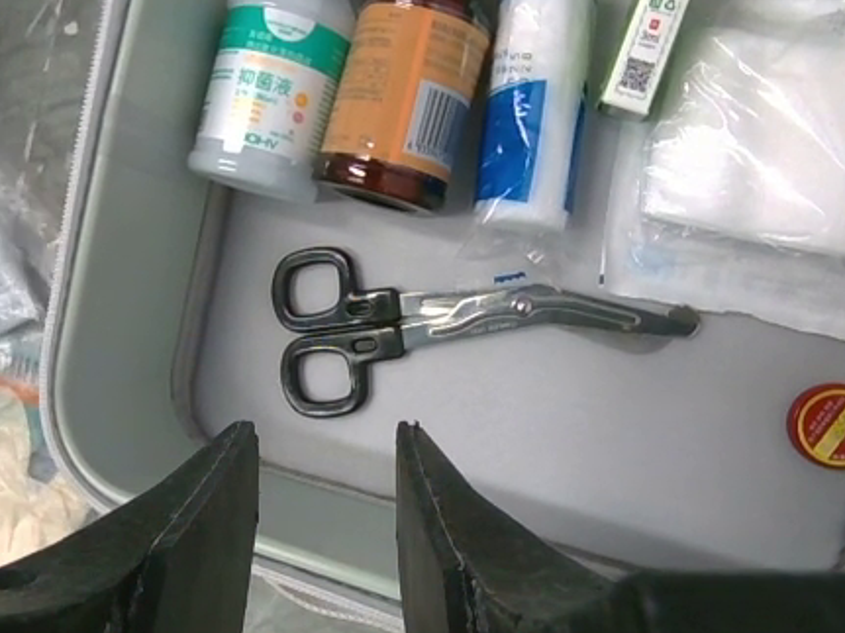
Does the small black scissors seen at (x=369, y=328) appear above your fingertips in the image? Yep.
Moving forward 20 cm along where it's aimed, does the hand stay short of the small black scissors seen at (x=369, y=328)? Nope.
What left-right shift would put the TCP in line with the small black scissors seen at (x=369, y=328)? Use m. Right by 0.01 m.
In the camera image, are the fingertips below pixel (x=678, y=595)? Nope.
